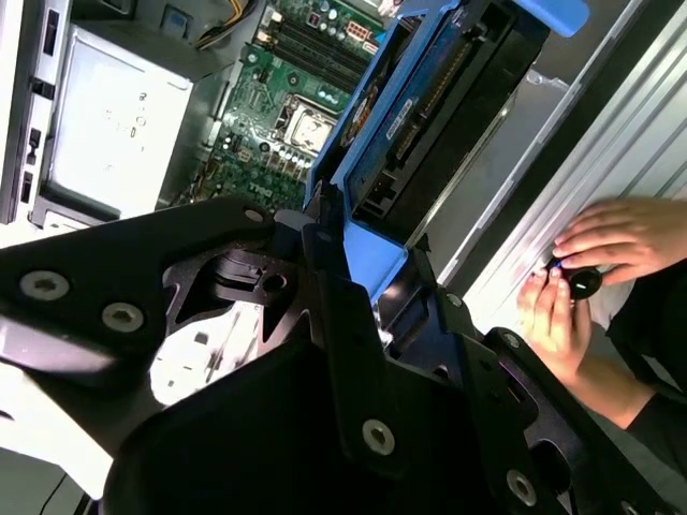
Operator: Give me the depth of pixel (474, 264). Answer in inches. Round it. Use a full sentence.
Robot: Pixel (474, 264) has a depth from the camera of 14 in.
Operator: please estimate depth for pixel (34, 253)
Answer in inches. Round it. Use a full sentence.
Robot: Seen from the camera, pixel (34, 253) lies at a depth of 3 in.
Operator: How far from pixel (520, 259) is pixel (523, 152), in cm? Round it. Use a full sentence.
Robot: The segment joining pixel (523, 152) and pixel (520, 259) has a length of 27 cm.
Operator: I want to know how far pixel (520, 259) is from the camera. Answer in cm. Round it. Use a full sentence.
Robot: The camera sees pixel (520, 259) at a depth of 55 cm.
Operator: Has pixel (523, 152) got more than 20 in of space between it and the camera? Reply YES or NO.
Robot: NO.
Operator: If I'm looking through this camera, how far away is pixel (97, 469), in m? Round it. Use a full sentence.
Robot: Pixel (97, 469) is at a depth of 0.06 m.
